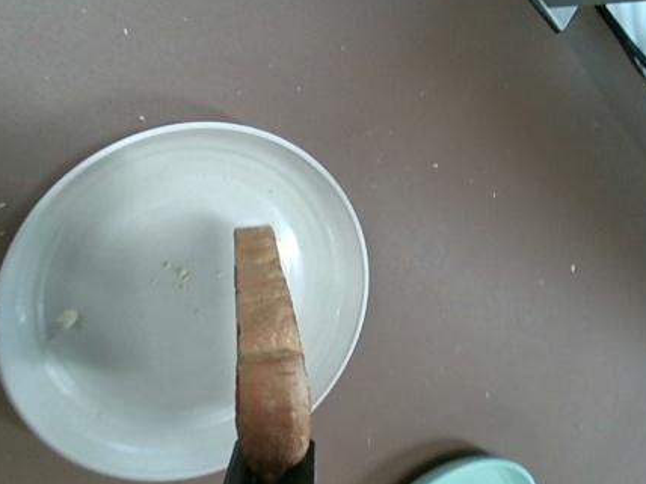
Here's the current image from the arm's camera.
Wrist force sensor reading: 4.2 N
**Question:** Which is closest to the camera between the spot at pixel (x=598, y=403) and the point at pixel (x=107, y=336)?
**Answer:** The point at pixel (x=107, y=336).

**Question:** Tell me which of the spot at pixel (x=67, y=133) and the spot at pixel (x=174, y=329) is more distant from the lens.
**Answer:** The spot at pixel (x=174, y=329).

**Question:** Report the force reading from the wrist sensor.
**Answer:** 4.2 N

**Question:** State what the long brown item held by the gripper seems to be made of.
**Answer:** Bread

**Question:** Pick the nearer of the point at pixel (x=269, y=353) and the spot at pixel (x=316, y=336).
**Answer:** The point at pixel (x=269, y=353).

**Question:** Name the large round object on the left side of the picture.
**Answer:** A white plate

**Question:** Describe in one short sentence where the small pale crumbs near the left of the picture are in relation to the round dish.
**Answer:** The crumbs are on the dish.

